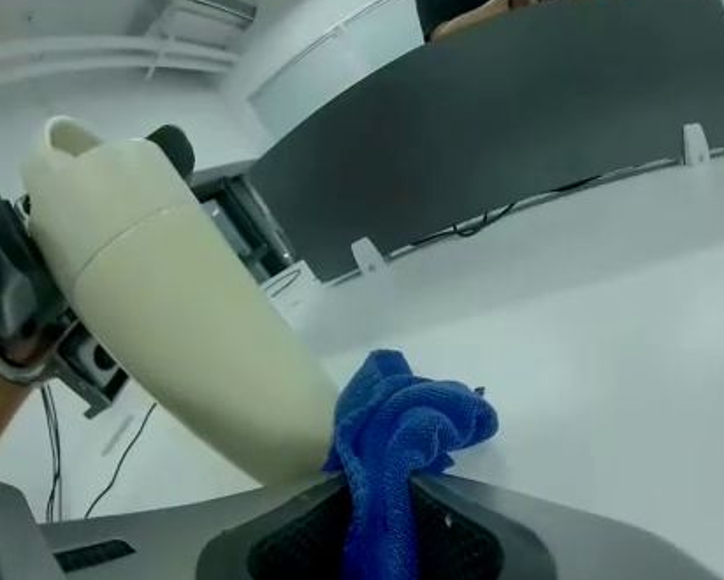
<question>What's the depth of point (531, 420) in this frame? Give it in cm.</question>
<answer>about 10.5 cm</answer>
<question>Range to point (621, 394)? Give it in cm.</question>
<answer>about 8.7 cm</answer>
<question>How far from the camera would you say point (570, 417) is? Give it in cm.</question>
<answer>about 9.4 cm</answer>
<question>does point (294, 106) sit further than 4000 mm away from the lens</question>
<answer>no</answer>
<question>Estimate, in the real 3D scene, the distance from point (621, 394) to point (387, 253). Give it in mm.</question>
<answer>about 368 mm</answer>
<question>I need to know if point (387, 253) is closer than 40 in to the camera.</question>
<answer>yes</answer>
